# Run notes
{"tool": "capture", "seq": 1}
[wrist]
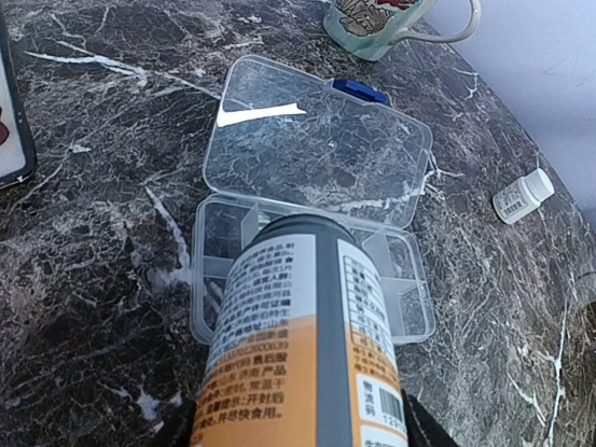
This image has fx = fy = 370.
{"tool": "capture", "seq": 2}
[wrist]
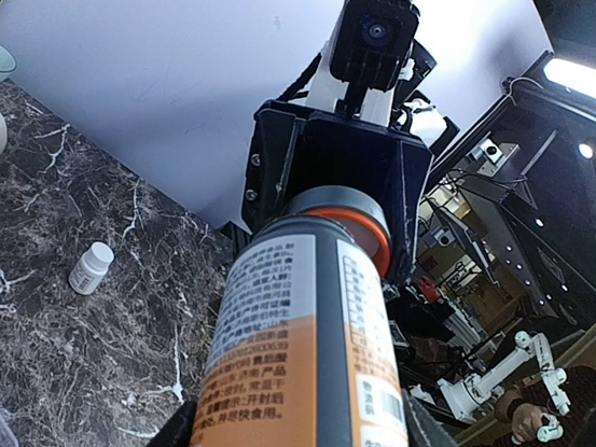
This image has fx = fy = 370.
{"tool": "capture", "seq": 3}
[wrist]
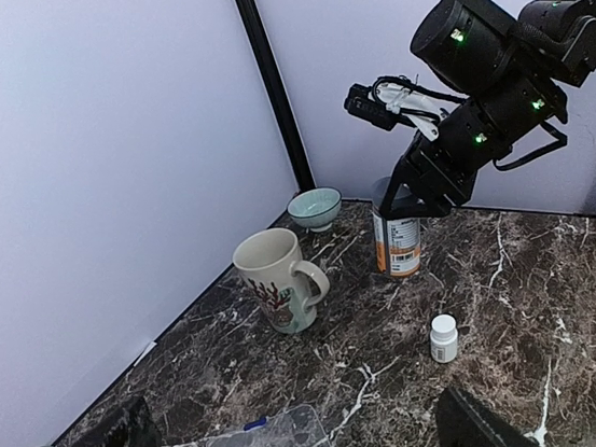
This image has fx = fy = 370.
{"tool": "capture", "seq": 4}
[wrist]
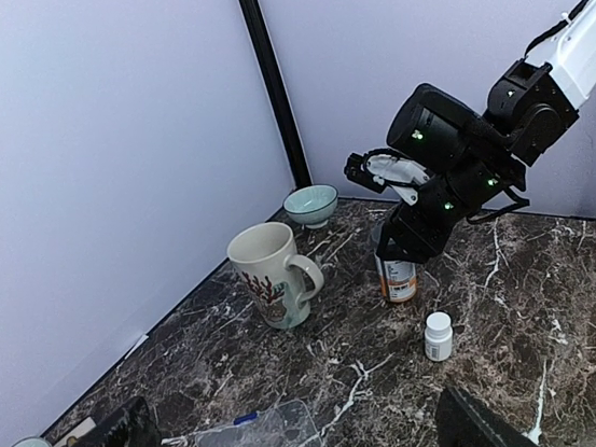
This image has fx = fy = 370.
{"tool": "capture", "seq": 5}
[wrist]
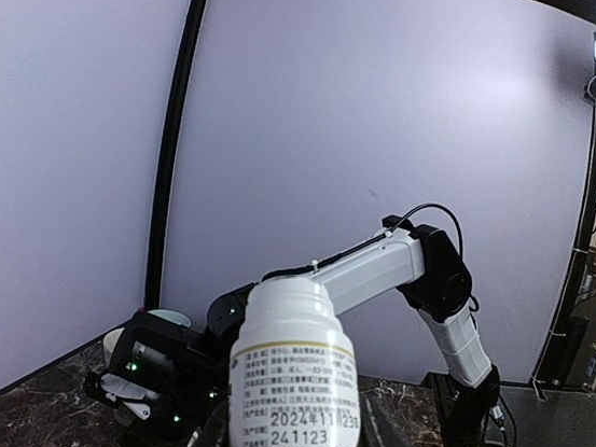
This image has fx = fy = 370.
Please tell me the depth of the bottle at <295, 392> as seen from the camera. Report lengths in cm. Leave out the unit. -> 7.7
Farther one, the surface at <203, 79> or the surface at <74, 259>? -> surface at <203, 79>
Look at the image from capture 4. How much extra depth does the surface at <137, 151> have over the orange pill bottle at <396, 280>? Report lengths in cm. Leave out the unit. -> 10.4
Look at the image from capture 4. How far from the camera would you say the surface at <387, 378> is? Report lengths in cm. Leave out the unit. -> 41.3
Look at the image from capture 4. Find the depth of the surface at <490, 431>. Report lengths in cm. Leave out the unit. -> 6.7
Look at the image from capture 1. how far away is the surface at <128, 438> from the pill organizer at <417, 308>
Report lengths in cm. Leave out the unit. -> 16.7
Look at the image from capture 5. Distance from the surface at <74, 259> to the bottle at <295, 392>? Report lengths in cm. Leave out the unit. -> 70.5
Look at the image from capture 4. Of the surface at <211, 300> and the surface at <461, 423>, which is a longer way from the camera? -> surface at <211, 300>
